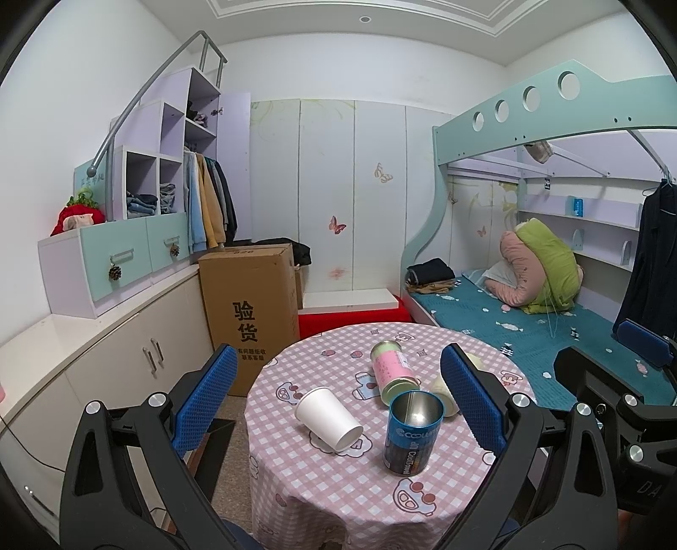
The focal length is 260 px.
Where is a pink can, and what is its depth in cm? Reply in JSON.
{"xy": [396, 379], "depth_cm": 38.2}
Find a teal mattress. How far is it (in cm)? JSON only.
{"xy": [532, 340], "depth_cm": 98.3}
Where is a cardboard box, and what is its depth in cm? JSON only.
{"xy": [248, 283], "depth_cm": 114.5}
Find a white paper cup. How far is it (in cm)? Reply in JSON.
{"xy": [320, 411], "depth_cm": 32.6}
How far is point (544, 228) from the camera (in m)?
1.326
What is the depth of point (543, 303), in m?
1.216
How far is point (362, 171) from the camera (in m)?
1.751
